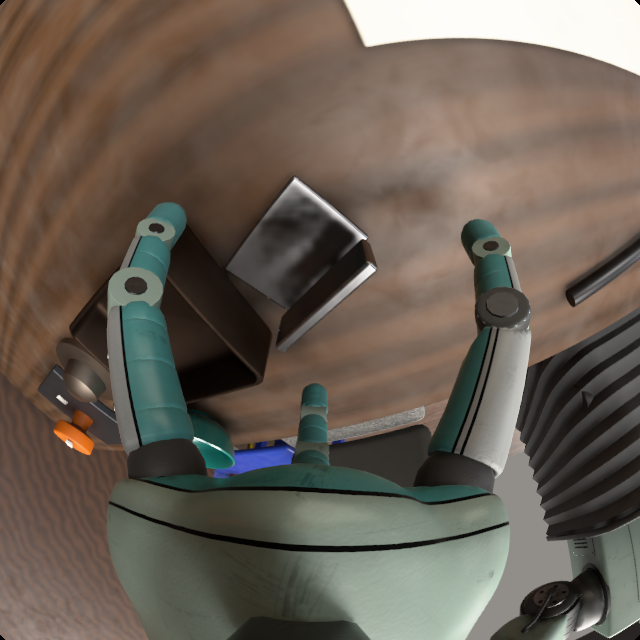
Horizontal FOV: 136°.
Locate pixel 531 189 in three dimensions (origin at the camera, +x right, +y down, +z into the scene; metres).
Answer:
(0.130, -0.080, 0.117)

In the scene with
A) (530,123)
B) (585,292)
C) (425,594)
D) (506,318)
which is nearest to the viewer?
(425,594)

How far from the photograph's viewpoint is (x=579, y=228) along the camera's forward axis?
12.5 cm

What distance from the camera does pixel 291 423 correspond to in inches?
11.39

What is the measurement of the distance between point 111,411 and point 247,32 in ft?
1.556

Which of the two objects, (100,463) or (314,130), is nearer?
(314,130)

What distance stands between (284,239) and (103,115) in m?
0.145

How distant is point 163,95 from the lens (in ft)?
0.299

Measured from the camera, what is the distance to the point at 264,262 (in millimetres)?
154

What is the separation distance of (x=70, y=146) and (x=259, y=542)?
0.225m

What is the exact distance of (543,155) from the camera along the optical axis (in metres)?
0.101

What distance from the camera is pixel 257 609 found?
15mm

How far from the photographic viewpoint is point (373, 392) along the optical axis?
9.65 inches

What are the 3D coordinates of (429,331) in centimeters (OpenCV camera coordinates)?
(8.3, 0.9, 19.4)

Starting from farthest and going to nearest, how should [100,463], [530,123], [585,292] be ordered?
[100,463]
[585,292]
[530,123]

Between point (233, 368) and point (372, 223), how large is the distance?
13.7cm

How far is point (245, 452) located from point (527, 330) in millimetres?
1184

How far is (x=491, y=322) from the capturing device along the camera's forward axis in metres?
0.064

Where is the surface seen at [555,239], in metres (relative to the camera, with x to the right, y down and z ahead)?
(0.167, -0.057, 0.135)

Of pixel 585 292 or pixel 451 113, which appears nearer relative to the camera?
pixel 451 113

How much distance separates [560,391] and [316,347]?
384mm

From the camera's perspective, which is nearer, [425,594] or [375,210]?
[425,594]

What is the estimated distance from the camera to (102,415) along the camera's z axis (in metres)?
0.311
